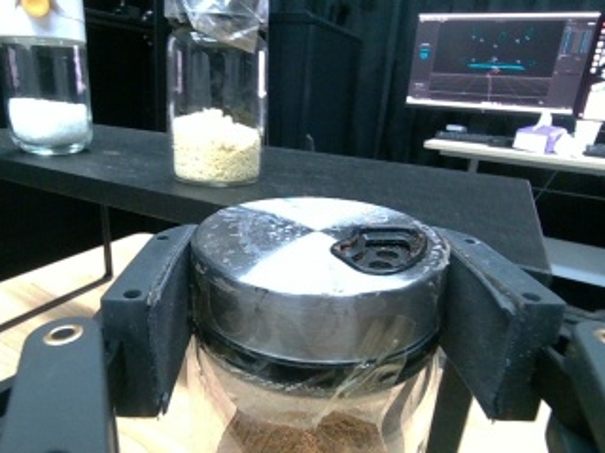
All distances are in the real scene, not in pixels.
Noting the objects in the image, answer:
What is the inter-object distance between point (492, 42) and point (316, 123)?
2.379 ft

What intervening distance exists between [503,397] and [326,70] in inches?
69.10

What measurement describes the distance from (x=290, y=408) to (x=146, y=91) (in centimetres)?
159.5

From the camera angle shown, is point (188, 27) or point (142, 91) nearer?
point (188, 27)

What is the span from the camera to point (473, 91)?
166.2cm

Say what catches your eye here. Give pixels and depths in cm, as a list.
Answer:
- spice jar [320, 284]: 6.3 cm

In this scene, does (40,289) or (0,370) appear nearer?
(0,370)

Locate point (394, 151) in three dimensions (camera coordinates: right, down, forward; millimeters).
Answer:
(463, -381, 2127)

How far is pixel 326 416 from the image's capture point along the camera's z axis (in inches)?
2.65

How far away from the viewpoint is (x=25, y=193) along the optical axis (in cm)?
116.4

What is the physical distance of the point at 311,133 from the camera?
1.684 metres

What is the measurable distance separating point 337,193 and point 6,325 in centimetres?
42.7

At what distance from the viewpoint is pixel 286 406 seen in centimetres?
6.7

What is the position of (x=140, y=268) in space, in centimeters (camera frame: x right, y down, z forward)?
(-3.0, 0.8, 7.4)

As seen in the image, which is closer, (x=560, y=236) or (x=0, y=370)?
(x=0, y=370)

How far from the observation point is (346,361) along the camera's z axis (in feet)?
0.210

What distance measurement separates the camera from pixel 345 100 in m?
1.994

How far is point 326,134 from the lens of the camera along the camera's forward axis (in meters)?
1.841
